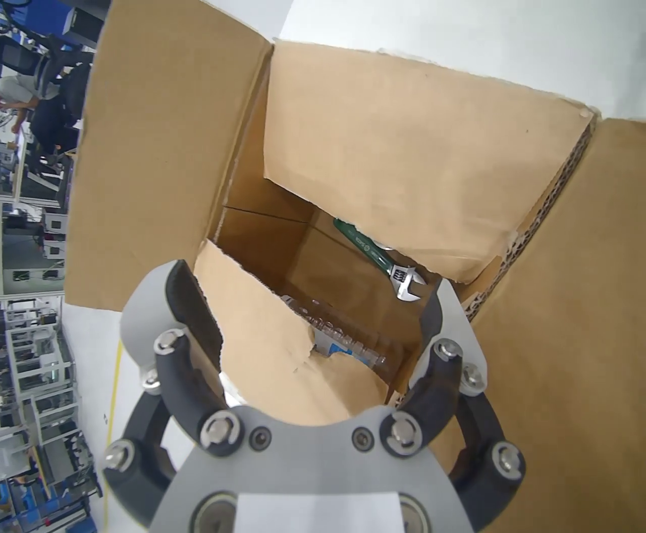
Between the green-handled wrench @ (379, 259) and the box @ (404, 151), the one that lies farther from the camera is the green-handled wrench.
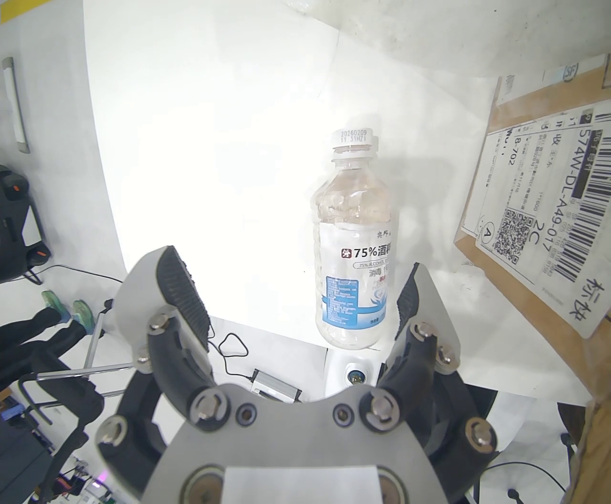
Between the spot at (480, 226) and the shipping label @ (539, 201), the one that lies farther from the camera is the spot at (480, 226).
